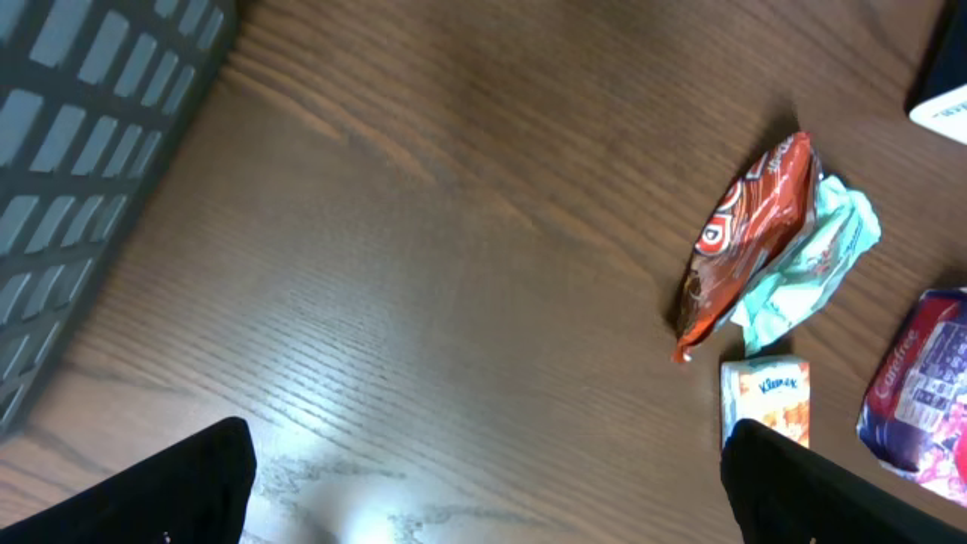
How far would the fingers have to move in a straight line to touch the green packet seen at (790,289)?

About 0.281 metres from the green packet seen at (790,289).

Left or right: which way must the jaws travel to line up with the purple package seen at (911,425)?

From what I can see, right.

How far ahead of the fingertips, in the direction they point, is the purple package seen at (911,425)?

Still 0.170 metres.

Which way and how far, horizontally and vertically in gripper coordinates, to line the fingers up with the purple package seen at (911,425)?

The in-plane displacement from the gripper axis to the purple package seen at (911,425) amounts to 0.277 metres to the right and 0.156 metres down.

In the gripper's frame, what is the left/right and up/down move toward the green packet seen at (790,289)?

To center the green packet seen at (790,289) on the tool axis, the gripper moves 0.188 metres to the right and 0.070 metres down.

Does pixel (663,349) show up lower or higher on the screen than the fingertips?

In the photo, pixel (663,349) appears higher than the fingertips.

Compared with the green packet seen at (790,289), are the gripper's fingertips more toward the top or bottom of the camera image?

The gripper's fingertips are nearer the bottom of the camera image than the green packet seen at (790,289).

